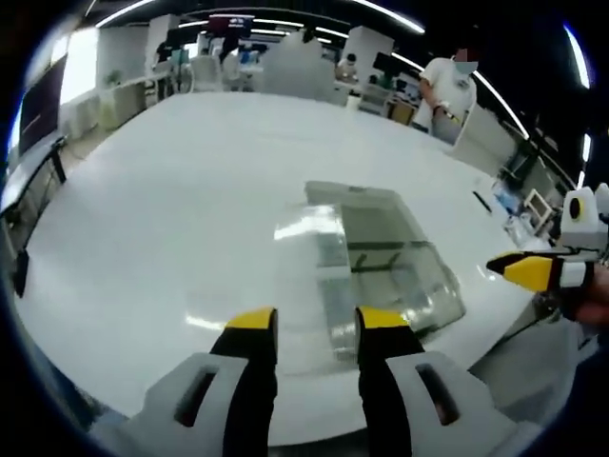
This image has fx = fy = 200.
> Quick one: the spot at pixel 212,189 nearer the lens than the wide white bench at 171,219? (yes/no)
no
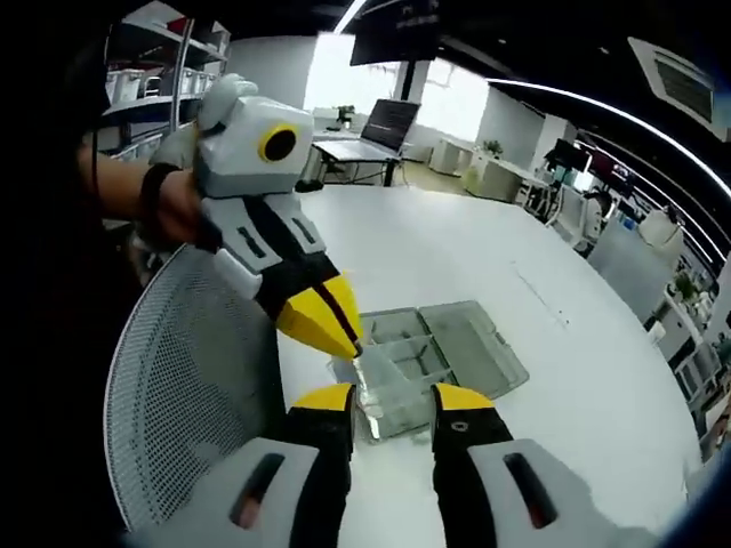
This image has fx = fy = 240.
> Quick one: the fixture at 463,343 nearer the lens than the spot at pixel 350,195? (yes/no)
yes
